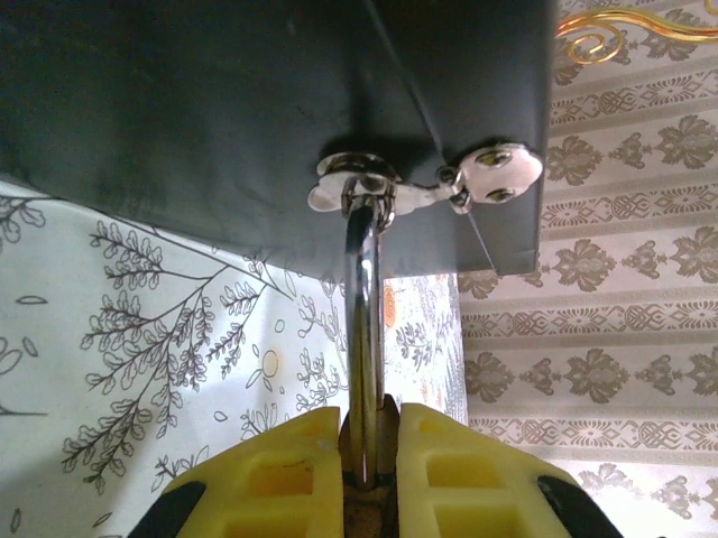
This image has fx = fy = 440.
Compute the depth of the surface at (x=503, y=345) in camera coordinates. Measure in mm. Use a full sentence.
From the lens, the surface at (x=503, y=345) is about 589 mm away.
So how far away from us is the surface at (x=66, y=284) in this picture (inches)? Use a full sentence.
Seen from the camera, the surface at (x=66, y=284) lies at a depth of 3 in.
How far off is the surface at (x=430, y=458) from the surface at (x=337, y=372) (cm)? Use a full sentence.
The direct distance between the surface at (x=337, y=372) and the surface at (x=430, y=458) works out to 13 cm.
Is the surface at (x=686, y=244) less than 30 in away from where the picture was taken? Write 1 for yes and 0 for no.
1
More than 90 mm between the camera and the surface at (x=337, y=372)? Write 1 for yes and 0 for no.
1
